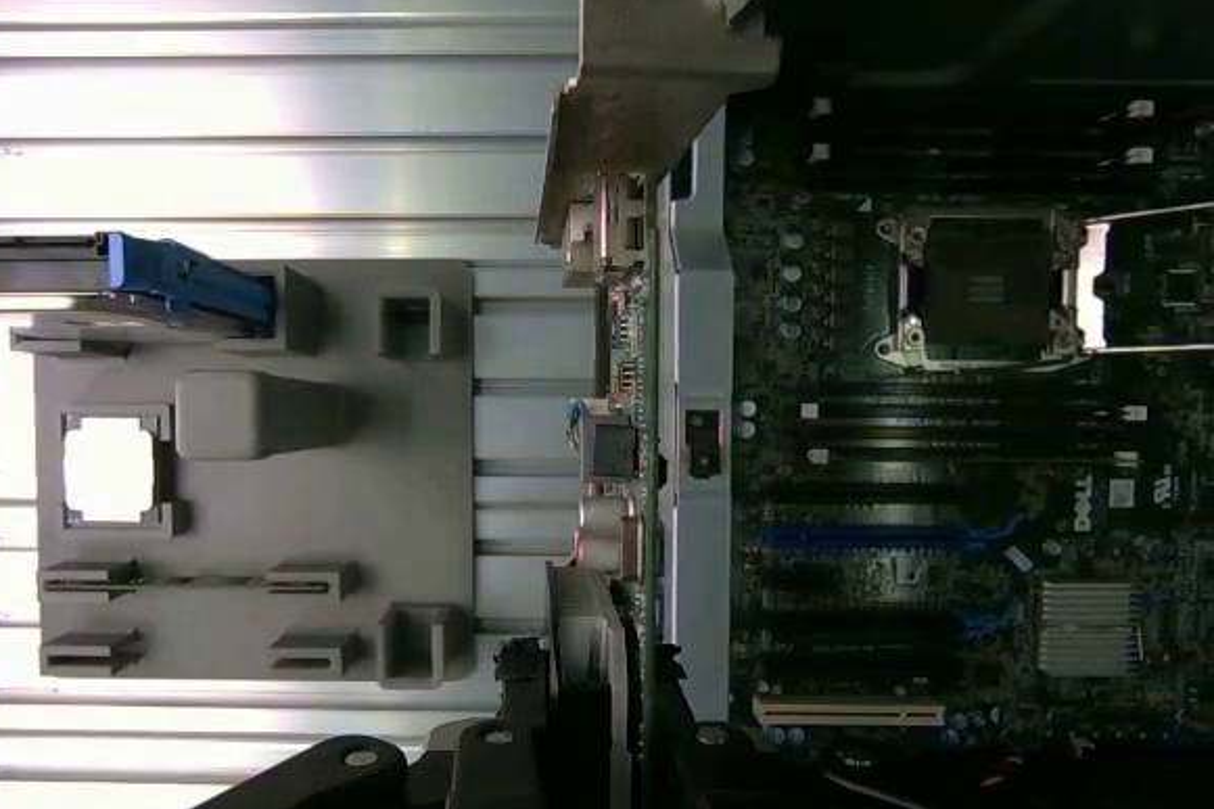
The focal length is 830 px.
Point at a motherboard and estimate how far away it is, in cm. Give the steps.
Position in the image: (974, 410)
Endpoints: (969, 93), (969, 745)
Size in the image = 745 − 93 = 652 px
Actual size ≈ 30.6 cm
Depth = focal length × actual size / size in the image = 830 × 30.6 / 652 = 39.0 cm
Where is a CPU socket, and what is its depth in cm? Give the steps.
Position in the image: (989, 279)
Endpoints: (897, 290), (1077, 290)
Size in the image = 1077 − 897 = 180 px
Actual size ≈ 8.2 cm
Depth = focal length × actual size / size in the image = 830 × 8.2 / 180 = 37.8 cm
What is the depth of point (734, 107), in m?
0.381
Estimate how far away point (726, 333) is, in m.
0.237
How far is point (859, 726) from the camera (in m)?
0.387
